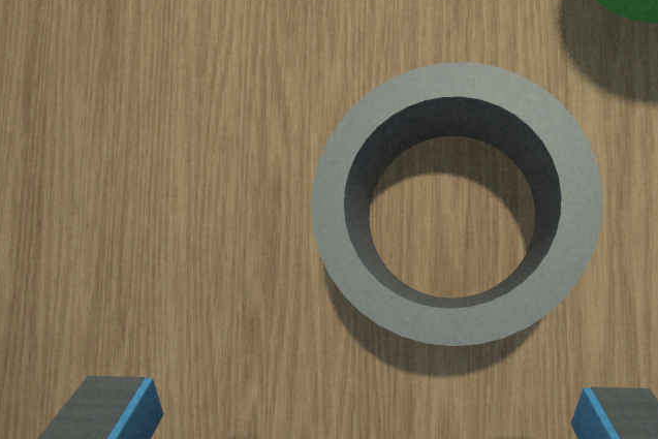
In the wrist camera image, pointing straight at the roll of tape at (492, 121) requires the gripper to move up.
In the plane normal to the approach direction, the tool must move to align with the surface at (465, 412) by 4.3 centimeters to the right and 8.1 centimeters down.
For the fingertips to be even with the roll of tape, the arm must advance 10.1 centimeters.
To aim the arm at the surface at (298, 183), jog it 3.7 centimeters to the left and 0.2 centimeters up.
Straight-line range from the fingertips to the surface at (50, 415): 23.1 centimeters.
